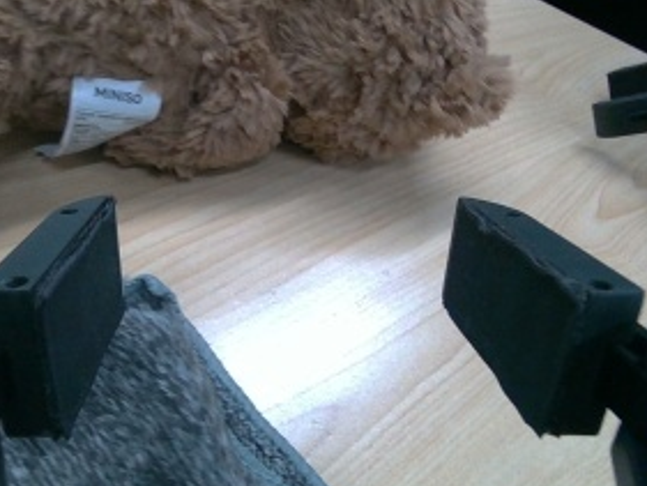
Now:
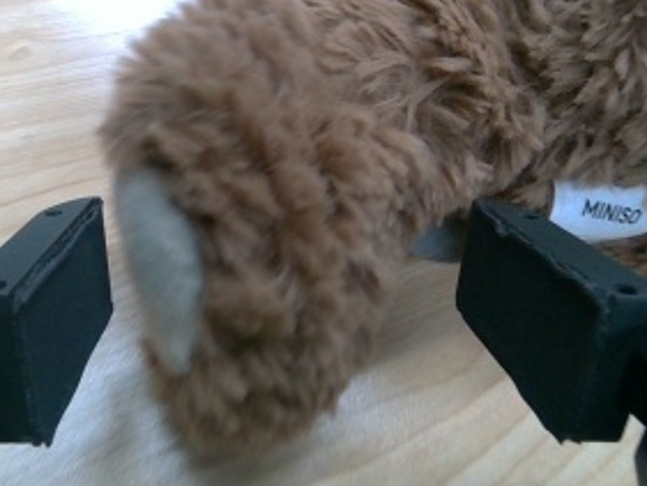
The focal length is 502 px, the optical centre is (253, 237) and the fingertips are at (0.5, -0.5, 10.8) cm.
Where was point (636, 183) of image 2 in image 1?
[130, 77]
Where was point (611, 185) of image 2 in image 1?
[112, 78]
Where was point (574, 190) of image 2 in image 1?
[87, 81]
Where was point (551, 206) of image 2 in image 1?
[71, 91]
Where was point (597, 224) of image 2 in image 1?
[111, 103]
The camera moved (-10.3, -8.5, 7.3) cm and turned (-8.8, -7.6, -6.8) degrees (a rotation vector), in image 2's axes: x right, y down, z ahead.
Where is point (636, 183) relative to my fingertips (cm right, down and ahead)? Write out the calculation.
Match in image 1: (130, 77)
Lens distortion: small
With the camera's turn undone = (130, 77) rotated by (8.8, 7.6, 6.8) degrees = (218, -19)
Disparity in x = 218 - 636 = -418 px
Pixels from centre = 218 - 253 = -35 px
Depth = (focal length · move right - pixels from centre · move ahead) / disparity = (502 · (-10.3) - (-35) · 7.3) / (-418) = (-5170.6 - (-255.5)) / (-418) = -4915.1 / (-418) = 11.8 cm
Right of the camera = (x - centre x) · depth / focal length = (636 - 253) · 11.8 / 502 = 9.0 cm
Down from the camera = (y - centre y) · depth / focal length = (183 - 237) · 11.8 / 502 = -1.3 cm
Offset = (right, down, depth) - fingertips = (9.0, -1.3, 11.8) - (0.5, -0.5, 10.8) = (8.5, -0.8, 1.0) cm
Between the fingers? no
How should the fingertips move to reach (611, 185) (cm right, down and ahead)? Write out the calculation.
Match in image 1: (112, 78)
Lens distortion: small
With the camera's turn undone = (112, 78) rotated by (8.8, 7.6, 6.8) degrees = (200, -19)
Disparity in x = 200 - 611 = -411 px
Pixels from centre = 200 - 253 = -53 px
Depth = (focal length · move right - pixels from centre · move ahead) / disparity = (502 · (-10.3) - (-53) · 7.3) / (-411) = (-5170.6 - (-386.9)) / (-411) = -4783.7 / (-411) = 11.6 cm
Right of the camera = (x - centre x) · depth / focal length = (611 - 253) · 11.6 / 502 = 8.3 cm
Down from the camera = (y - centre y) · depth / focal length = (185 - 237) · 11.6 / 502 = -1.2 cm
Offset = (right, down, depth) - fingertips = (8.3, -1.2, 11.6) - (0.5, -0.5, 10.8) = (7.8, -0.7, 0.8) cm
Between the fingers? no
